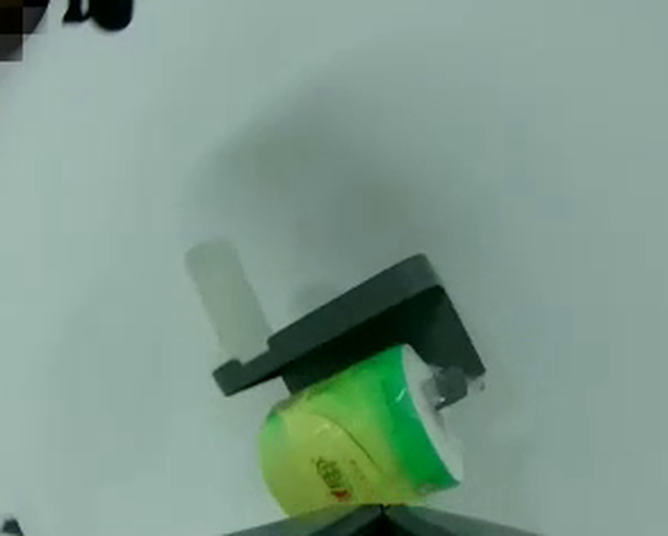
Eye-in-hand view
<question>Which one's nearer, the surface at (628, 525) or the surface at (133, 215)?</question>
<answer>surface at (628, 525)</answer>
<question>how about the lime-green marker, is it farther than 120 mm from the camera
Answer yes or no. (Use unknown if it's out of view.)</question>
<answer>unknown</answer>
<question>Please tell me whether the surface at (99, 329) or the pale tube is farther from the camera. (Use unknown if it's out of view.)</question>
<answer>surface at (99, 329)</answer>
